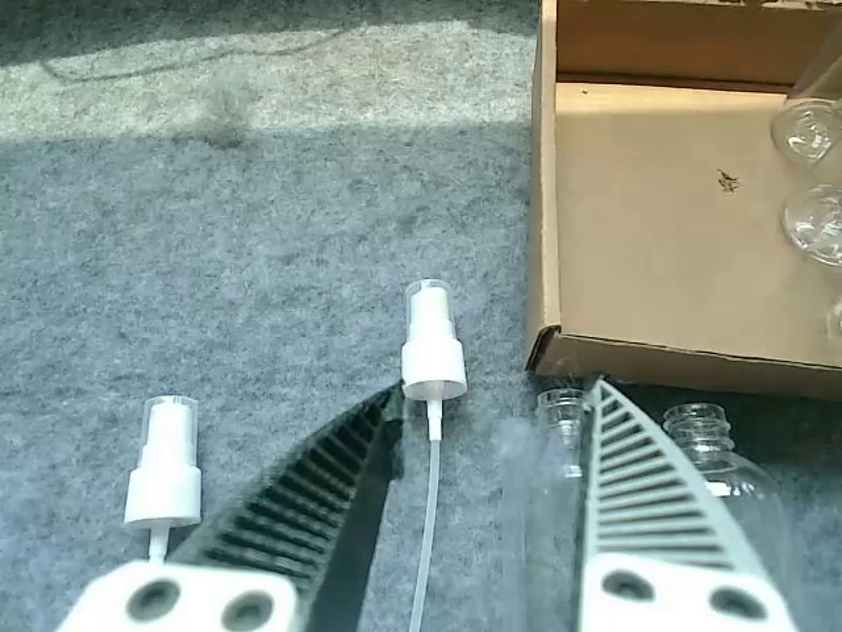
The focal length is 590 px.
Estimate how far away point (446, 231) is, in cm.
24.4
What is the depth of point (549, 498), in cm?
20.0
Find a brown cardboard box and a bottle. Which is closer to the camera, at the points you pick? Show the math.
Brown cardboard box: at (667, 277), depth ~ 23.0 cm
Bottle: at (697, 427), depth ~ 18.6 cm
Depths: 18.6 < 23.0
Closer: bottle
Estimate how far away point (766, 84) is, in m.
0.266
